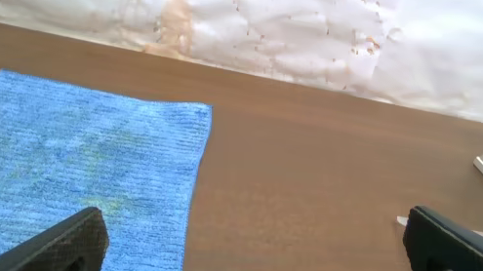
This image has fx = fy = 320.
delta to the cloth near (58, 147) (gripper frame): Left: 8.5 inches, down: 4.4 inches and forward: 7.8 inches
